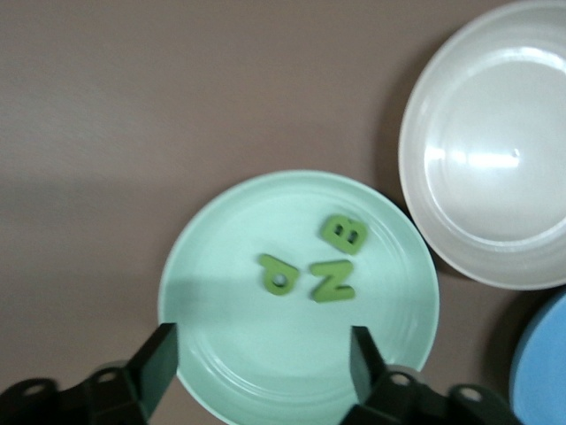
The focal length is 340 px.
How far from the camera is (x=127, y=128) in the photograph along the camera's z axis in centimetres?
24.7

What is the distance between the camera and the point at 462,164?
0.256 metres

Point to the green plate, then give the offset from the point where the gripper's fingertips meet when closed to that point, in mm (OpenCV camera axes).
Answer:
[221,353], offset (-38, 42, 95)

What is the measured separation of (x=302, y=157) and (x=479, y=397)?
19.0 cm

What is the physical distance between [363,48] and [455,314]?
21.9 cm

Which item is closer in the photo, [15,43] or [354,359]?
[354,359]

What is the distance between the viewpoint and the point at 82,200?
0.251 meters

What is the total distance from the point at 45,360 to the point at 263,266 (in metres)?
0.186

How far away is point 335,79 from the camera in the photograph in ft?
0.820

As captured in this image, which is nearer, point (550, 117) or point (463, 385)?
point (463, 385)

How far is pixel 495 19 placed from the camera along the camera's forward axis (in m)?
0.227

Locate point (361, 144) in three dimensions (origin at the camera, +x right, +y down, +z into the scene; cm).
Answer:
(5.6, -5.3, 25.6)

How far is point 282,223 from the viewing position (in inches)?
9.99

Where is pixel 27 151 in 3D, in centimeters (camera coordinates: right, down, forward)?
(-18.6, -4.7, 24.5)

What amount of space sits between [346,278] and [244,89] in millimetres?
158

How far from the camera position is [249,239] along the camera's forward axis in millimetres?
254

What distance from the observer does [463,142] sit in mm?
255
